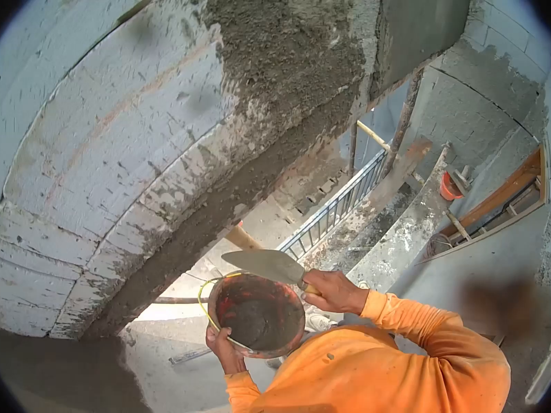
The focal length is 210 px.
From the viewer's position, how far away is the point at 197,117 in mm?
257

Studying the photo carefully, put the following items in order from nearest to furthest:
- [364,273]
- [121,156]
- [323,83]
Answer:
[121,156], [323,83], [364,273]

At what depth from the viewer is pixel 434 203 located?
55.34 inches

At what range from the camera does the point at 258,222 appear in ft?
23.028

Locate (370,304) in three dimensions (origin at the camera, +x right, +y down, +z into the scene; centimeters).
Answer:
(19.4, 20.1, 37.1)

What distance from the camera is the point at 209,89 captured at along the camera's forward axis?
23.7 centimetres

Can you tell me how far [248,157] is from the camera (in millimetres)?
380

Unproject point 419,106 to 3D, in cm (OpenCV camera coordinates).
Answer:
(147.7, -103.8, 162.8)

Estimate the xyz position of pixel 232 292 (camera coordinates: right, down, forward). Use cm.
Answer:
(-14.4, 28.8, 65.6)

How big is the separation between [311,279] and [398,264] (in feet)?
4.071

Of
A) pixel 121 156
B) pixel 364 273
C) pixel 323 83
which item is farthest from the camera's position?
pixel 364 273

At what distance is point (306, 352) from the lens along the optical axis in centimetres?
34.7

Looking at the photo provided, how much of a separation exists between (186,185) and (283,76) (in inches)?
9.36

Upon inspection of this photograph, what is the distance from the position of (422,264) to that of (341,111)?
1738 mm

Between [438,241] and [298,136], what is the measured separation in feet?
6.195

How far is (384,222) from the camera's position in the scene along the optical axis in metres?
2.616

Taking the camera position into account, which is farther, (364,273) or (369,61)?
(364,273)

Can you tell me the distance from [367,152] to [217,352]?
3.293 metres

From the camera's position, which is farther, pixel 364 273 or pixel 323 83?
pixel 364 273

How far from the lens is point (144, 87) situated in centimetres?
17.4

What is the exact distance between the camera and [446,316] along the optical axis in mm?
274

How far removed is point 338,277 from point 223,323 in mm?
518
